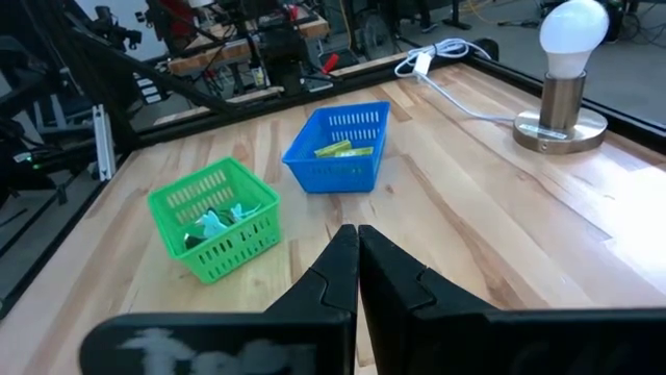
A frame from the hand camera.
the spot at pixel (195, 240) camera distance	14.0 in.
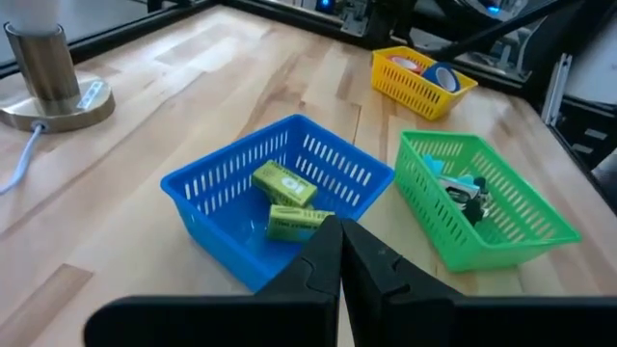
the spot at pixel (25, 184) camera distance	9.1 in.
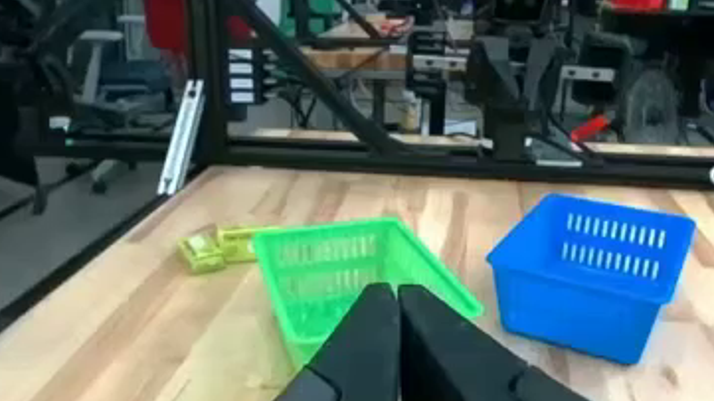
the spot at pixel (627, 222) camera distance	20.0 in.
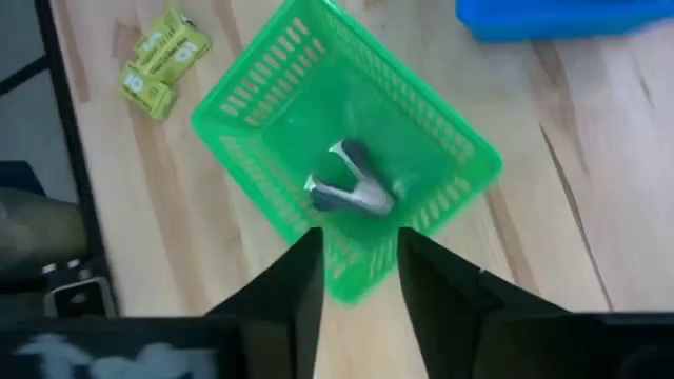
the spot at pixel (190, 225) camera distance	11.1 in.
